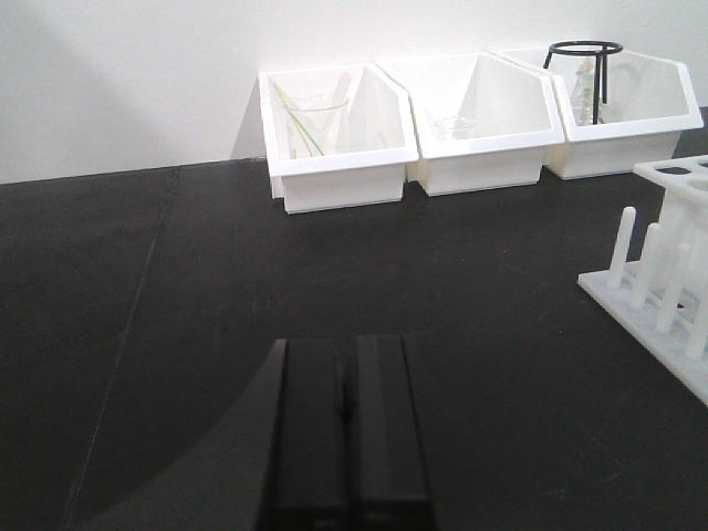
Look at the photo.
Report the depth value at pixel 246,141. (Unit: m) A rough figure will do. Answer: approx. 0.77 metres
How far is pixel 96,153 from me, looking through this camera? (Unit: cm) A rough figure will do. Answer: approx. 75 centimetres
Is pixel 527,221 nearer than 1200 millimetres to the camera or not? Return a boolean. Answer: true
